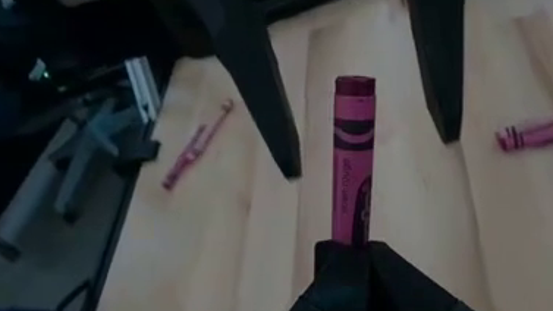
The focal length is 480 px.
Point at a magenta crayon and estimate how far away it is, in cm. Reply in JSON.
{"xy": [354, 160], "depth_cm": 9.8}
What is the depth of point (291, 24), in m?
0.571
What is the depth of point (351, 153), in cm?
9.7
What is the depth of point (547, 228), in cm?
30.4
